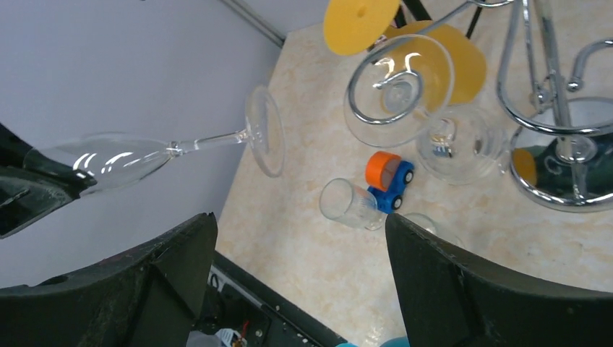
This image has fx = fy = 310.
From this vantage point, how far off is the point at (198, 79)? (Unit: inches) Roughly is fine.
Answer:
About 35 in from the camera.
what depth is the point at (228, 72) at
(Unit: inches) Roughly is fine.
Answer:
Roughly 37 in.
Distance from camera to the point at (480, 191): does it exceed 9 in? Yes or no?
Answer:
yes
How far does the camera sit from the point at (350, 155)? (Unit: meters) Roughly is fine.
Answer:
Estimated at 0.65 m.
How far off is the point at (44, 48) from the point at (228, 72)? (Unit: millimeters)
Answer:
Around 429 mm, point to point.
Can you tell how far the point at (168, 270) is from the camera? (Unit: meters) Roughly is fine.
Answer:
0.10 m or so.
